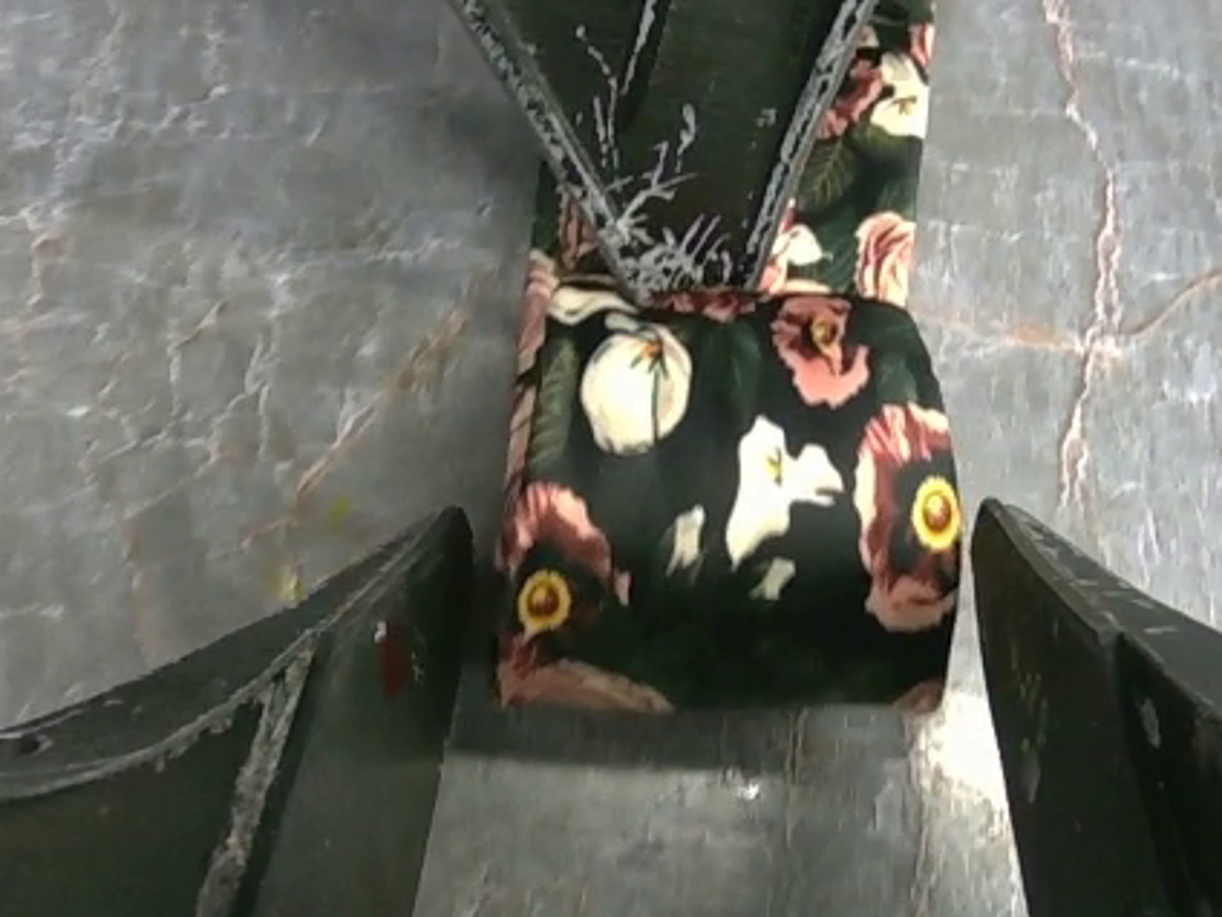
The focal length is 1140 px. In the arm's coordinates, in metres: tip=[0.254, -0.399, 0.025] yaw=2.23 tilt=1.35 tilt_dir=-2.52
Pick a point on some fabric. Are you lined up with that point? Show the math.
Fabric: at (736, 520)
Going straight down, the gripper lands at: (724, 537)
Offset right in the picture ≈ -0.004 m
Offset up in the picture ≈ -0.008 m
Picture right, in the arm's axes = (cos(yaw), sin(yaw)) = (cos(2.23), sin(2.23)) = (-0.612, 0.790)
Picture up, in the arm's axes = (-sin(yaw), cos(yaw)) = (-0.790, -0.612)
Move = offset right × picture right + offset up × picture up = -0.004 × (-0.612, 0.790) + (-0.008) × (-0.790, -0.612) = (0.009, 0.002) m
Goal = tip + move = (0.254, -0.399) + (0.009, 0.002) = (0.263, -0.397) m
Length of the move = √(0.009² + 0.002²) = 0.009 m
Lined up (within 0.02 m)? 0.009 < 0.02, so yes
